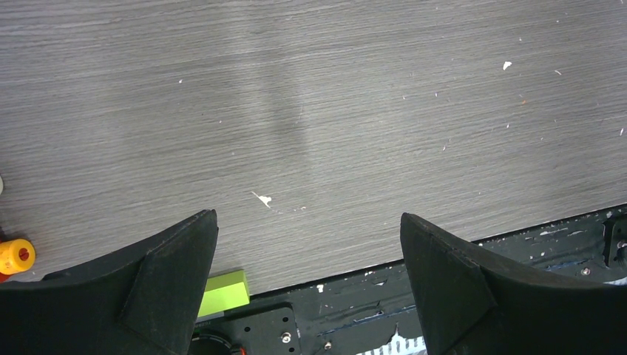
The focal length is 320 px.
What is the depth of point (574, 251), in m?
0.408
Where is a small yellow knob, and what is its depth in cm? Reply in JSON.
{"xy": [16, 249], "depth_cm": 25.6}
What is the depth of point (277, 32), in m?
0.272
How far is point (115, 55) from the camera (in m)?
0.252
